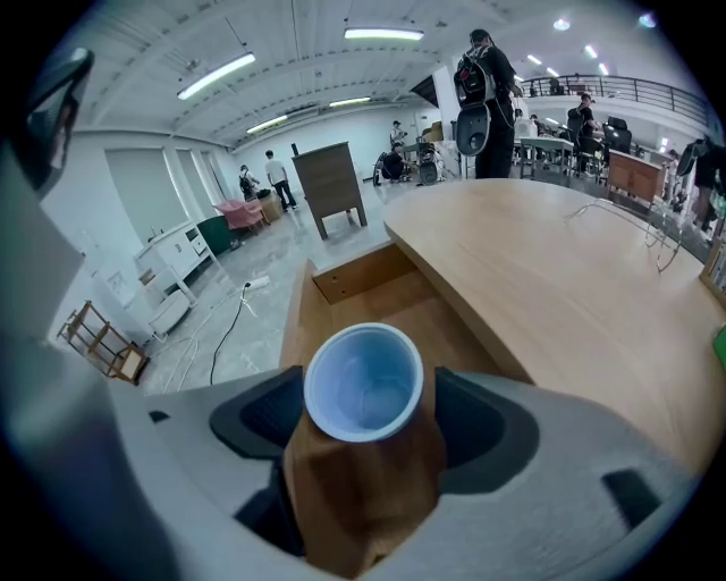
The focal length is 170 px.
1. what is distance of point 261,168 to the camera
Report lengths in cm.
about 457.2 centimeters
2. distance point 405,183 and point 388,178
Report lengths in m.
about 0.542 meters
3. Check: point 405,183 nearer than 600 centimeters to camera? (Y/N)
Y
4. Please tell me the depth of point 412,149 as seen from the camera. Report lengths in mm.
about 3792 millimeters
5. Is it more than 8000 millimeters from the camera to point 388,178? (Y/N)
N
